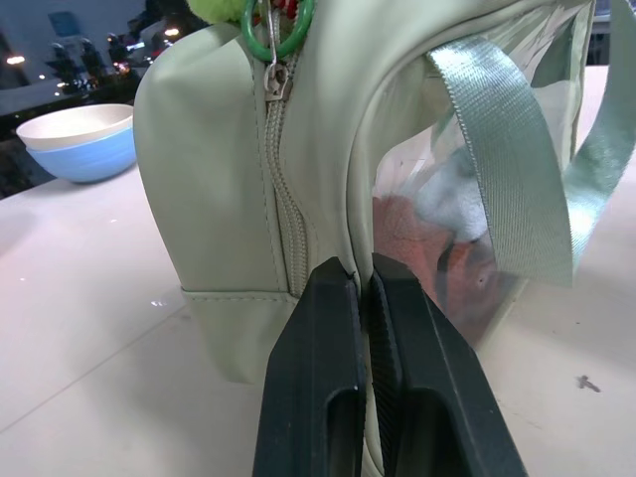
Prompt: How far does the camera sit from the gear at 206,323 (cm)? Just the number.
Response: Gear not found.

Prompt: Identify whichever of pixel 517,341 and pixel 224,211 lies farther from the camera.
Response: pixel 517,341

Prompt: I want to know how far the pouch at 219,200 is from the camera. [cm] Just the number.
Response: 12.2

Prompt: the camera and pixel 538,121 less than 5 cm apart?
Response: No.

